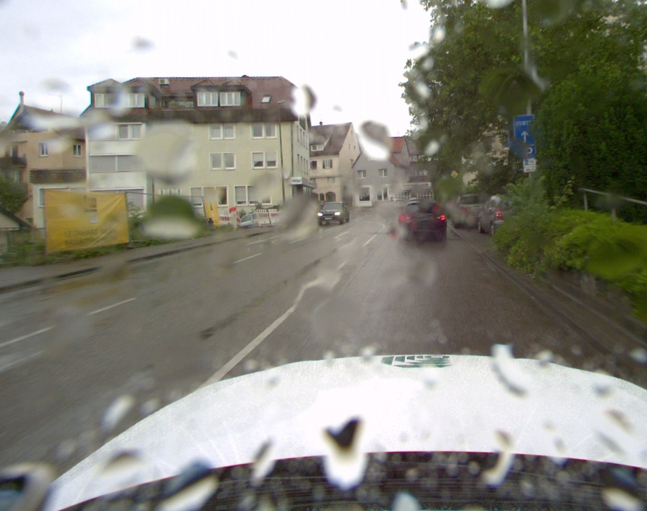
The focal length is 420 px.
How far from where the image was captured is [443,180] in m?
33.6

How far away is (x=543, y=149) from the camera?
9160mm

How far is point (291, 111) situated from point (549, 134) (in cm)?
3253

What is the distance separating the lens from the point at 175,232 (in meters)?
21.6

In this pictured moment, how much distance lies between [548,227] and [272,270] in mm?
5994

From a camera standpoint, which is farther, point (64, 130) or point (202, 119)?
point (64, 130)

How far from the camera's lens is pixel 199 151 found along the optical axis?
40.3 m

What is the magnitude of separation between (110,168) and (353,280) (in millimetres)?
38583

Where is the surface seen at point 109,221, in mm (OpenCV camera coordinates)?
(-6986, -1275, 15977)

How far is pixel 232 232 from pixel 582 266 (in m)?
20.4

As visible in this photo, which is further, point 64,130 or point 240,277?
point 64,130

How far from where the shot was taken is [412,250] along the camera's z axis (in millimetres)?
11862

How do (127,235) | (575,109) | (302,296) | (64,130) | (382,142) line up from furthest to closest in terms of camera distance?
(382,142)
(64,130)
(127,235)
(575,109)
(302,296)

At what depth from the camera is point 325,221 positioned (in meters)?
31.1

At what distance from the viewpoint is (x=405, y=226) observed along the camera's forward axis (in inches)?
561

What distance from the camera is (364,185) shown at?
70.3m

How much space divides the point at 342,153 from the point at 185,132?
36234 millimetres

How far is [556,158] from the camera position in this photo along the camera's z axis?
862 cm

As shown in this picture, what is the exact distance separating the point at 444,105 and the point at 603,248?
1387cm

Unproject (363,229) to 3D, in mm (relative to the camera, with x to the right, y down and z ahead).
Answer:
(2130, -1318, 21569)

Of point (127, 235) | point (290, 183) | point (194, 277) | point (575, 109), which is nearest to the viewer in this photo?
point (575, 109)

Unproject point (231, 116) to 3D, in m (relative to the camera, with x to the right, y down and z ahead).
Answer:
(-8.02, -12.46, 39.20)

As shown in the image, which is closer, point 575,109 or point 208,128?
point 575,109
